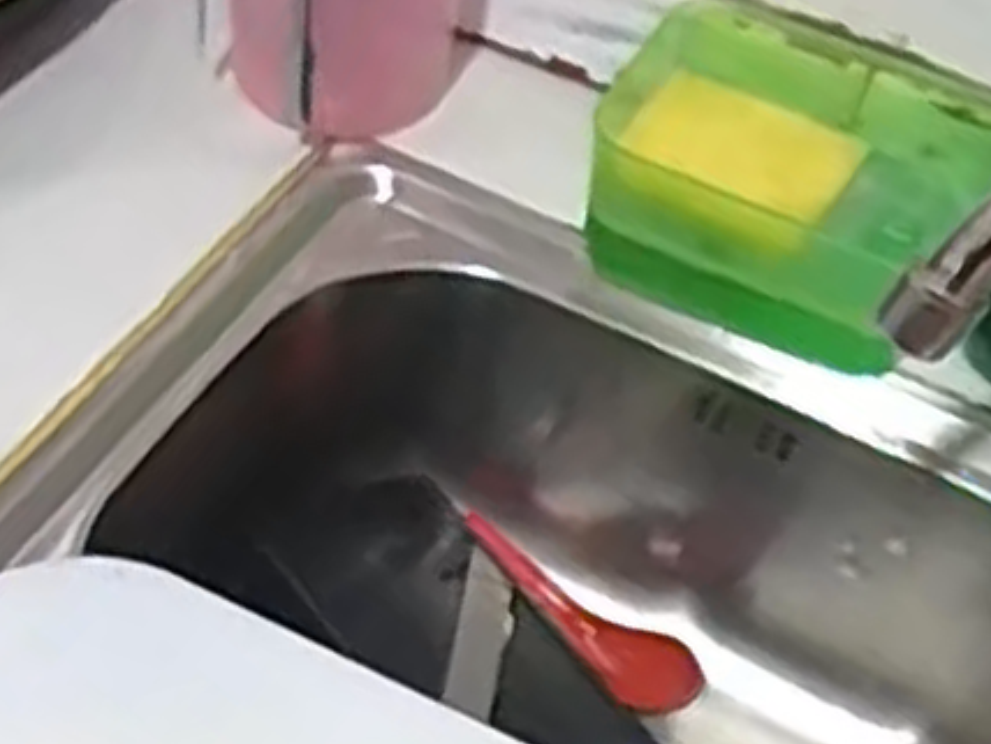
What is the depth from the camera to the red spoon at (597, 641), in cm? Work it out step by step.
Opposite edges: (468, 530), (706, 682)
Actual span across the line of sight ≈ 14.0 cm
Apparent span = √((706 − 468)² + (682 − 530)²) = 282 px
Focal length ≈ 1580 px
Distance from the camera = focal length × actual span / apparent span = 1580 × 14.0 / 282 = 78.4 cm
